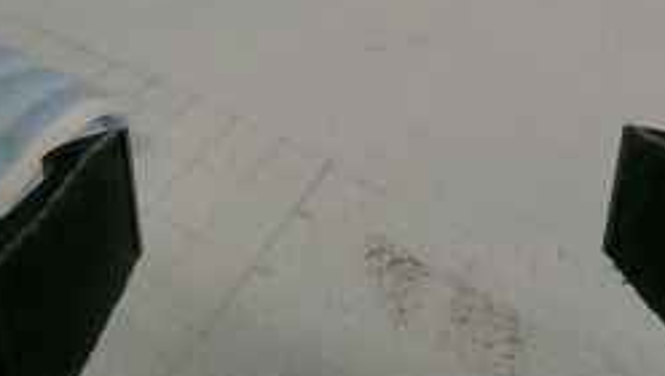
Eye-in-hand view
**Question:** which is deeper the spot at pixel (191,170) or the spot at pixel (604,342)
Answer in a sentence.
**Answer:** The farther one is the spot at pixel (191,170).

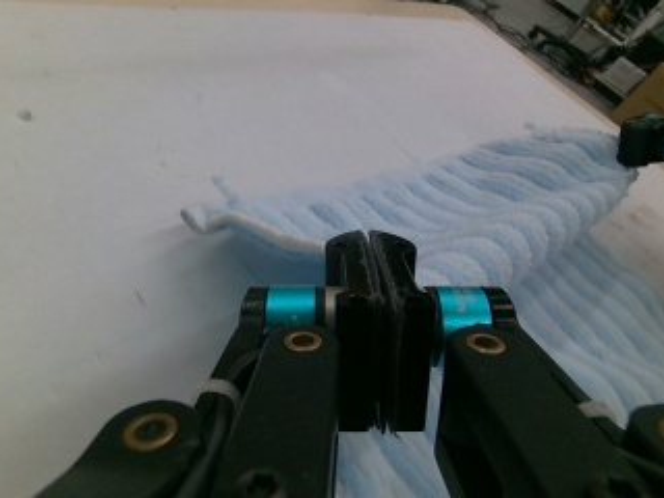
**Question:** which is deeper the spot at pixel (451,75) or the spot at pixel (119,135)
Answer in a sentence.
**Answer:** The farther one is the spot at pixel (451,75).

